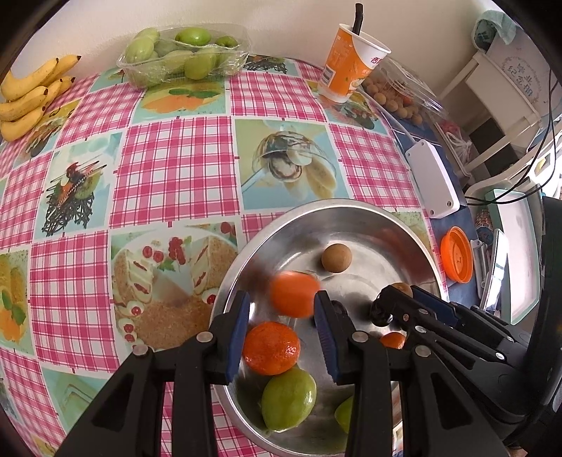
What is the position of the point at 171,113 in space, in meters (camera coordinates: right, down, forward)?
(-0.124, -0.147, 0.192)

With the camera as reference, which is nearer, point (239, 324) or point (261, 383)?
point (239, 324)

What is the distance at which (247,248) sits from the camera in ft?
0.467

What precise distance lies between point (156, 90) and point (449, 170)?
54.0cm

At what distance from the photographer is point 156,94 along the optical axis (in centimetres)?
19.6

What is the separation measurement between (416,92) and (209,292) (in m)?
0.415

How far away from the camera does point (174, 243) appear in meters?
0.160

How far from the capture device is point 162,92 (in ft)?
0.653

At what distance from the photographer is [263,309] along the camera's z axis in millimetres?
164

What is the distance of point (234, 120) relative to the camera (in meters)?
0.210

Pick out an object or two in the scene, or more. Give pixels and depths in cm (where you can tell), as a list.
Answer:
- smooth green oval fruit [288, 399]: 11.8 cm
- blurred orange mandarin [293, 293]: 14.5 cm
- round stainless-steel bowl [316, 204]: 16.6 cm
- cable [510, 191]

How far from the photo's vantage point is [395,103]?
307 mm

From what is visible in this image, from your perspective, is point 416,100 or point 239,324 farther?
point 416,100

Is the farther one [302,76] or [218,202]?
[302,76]

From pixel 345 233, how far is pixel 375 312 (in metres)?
0.078

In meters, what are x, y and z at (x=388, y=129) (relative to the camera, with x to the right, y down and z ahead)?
(0.180, -0.186, 0.289)

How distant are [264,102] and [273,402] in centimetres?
30.5

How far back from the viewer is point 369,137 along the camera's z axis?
10.43 inches
